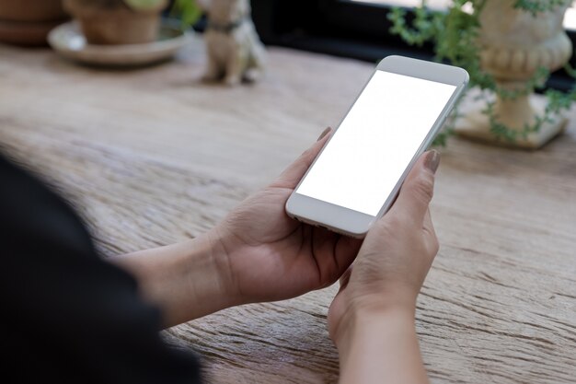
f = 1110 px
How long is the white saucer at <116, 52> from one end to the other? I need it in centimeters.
I'd put the white saucer at <116, 52> at 14.4 centimeters.
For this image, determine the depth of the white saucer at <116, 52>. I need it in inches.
45.2 inches or so.
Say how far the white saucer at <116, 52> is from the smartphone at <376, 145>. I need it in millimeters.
Straight line: 540 millimeters.
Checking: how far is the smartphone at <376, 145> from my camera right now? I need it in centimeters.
The smartphone at <376, 145> sits about 67.4 centimeters away.
